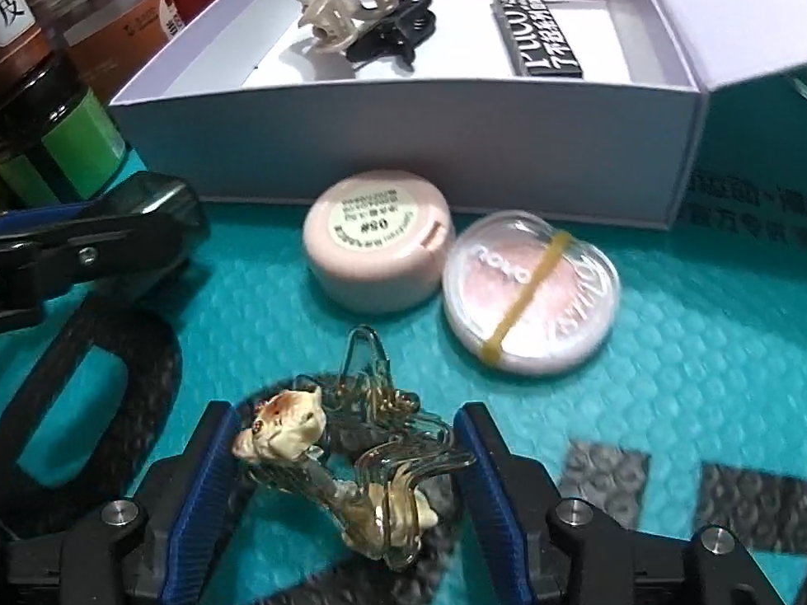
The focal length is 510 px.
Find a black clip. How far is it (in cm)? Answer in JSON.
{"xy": [410, 22], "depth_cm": 25.2}
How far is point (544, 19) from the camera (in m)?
0.223
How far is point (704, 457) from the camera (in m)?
0.106
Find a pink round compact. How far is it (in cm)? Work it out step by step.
Position in the image: (378, 238)
Edges: (303, 242), (451, 242)
Size in pixels = 451 − 303 = 148 px
Real size ≈ 4.7 cm
Depth = focal length × real size ÷ size in pixels = 510 × 4.7 ÷ 148 = 16.2 cm
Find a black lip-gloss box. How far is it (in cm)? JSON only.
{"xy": [533, 37], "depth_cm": 21.3}
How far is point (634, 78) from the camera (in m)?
0.201
